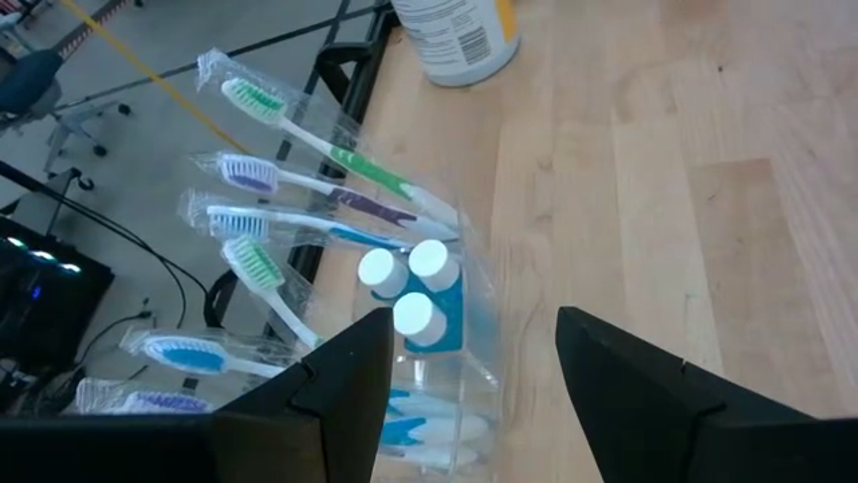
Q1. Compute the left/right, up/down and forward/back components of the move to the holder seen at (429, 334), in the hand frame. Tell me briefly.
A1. Should be 0.5 inches left, 2.4 inches down and 3.6 inches forward.

